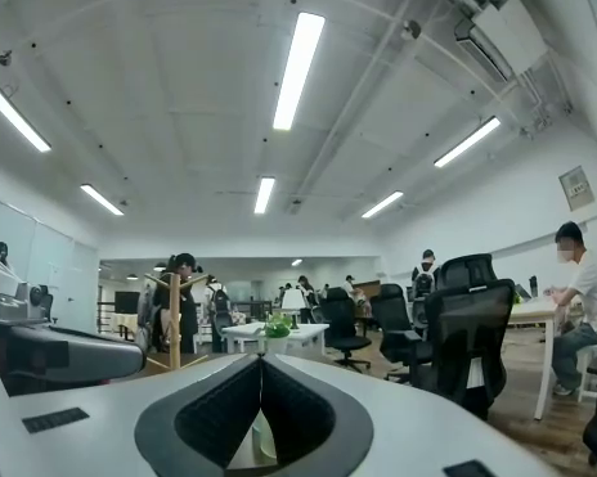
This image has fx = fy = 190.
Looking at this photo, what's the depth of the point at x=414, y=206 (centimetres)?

485.1 centimetres.

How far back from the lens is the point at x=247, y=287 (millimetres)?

5021 millimetres.

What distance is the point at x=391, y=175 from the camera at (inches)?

165.1 inches.

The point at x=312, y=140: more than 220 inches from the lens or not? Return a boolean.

False

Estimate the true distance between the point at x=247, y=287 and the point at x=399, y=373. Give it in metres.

4.151 metres.

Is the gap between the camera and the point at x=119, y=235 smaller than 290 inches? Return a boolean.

True

